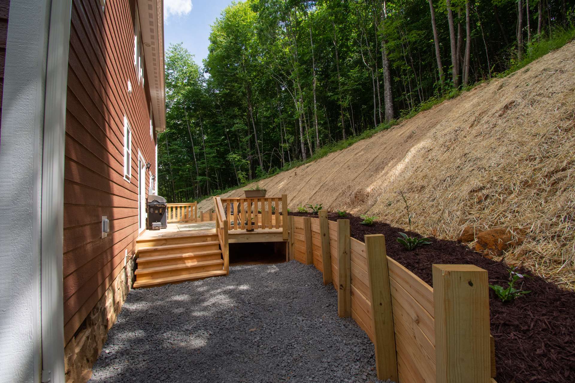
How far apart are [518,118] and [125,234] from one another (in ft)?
20.6

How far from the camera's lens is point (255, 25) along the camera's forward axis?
19906mm

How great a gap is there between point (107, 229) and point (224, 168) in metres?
26.0

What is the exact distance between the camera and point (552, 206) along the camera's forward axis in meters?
2.45

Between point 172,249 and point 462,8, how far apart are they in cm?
1249

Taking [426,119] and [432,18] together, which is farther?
[432,18]

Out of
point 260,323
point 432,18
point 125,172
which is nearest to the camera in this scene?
point 260,323

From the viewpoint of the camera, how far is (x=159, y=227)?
26.2ft

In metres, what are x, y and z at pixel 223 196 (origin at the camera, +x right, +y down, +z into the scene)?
(-4.50, 0.35, 19.41)

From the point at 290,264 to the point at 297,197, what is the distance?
4.90 meters

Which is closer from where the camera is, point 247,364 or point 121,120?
point 247,364

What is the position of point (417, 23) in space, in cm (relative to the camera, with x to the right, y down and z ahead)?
(631, -812, 1328)

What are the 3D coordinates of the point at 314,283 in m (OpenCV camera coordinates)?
(0.41, 1.42, 4.23)

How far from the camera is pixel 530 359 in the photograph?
1.31 m

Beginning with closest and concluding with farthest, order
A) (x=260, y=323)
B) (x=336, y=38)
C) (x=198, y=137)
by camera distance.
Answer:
(x=260, y=323)
(x=336, y=38)
(x=198, y=137)

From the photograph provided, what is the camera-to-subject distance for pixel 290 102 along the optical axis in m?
21.4

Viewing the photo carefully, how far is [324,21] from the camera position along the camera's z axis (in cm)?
1523

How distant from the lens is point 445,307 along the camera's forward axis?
1.11 meters

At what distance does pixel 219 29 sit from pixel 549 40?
81.6ft

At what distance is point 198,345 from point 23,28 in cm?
286

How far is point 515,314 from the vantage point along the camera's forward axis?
1638 mm

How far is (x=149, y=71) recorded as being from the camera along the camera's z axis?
9602mm
